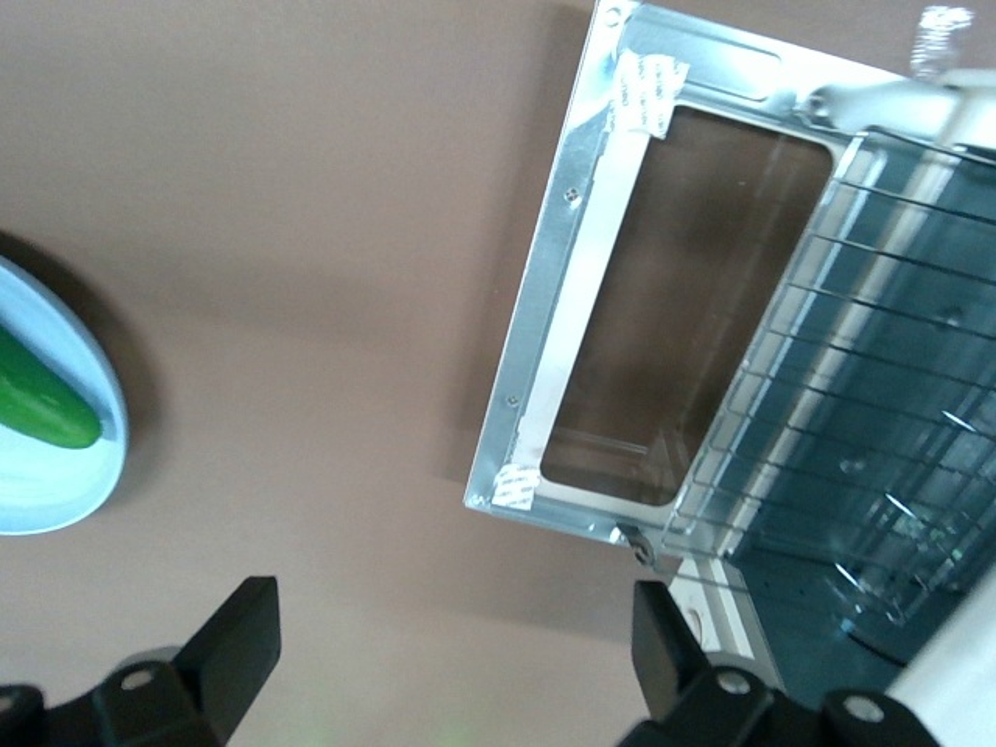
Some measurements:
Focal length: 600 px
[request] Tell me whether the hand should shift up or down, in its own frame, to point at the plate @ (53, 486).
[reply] Down.
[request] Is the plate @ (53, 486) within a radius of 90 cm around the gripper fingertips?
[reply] Yes.
